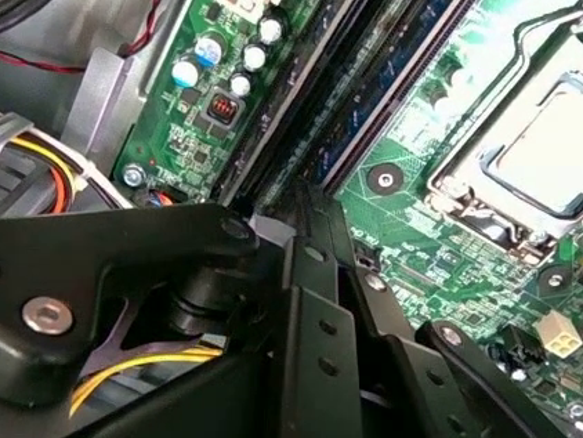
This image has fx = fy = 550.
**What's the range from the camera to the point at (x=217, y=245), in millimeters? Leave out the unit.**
110

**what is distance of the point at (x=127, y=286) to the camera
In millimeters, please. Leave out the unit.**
97

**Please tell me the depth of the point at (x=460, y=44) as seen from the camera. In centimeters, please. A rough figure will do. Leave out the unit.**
16

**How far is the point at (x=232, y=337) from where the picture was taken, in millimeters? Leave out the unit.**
112

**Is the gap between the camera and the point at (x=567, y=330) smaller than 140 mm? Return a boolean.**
false

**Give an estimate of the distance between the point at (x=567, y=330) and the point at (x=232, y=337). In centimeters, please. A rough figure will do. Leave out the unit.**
14

